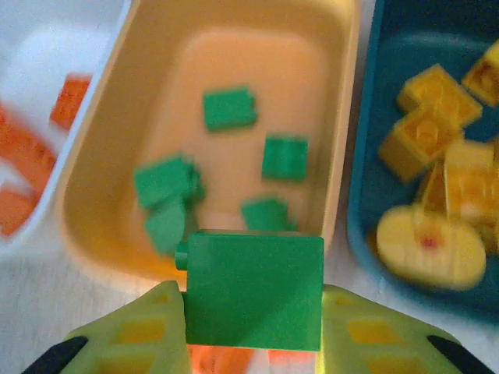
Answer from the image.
Q: Hey, how wide's the green brick?
A: 0.037m
Q: What's the depth to the teal tray near 405,43?
A: 0.263m
Q: Which is the more faraway one, the orange-yellow tray near 100,148 or the white tray near 39,47?
A: the white tray
